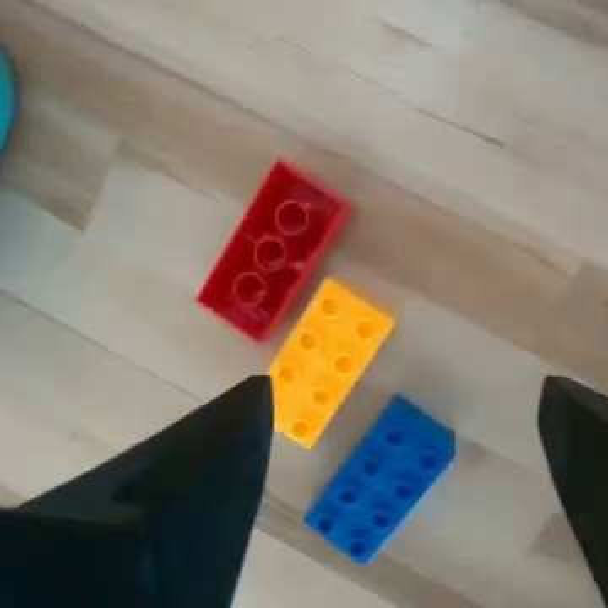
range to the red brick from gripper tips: 127 millimeters
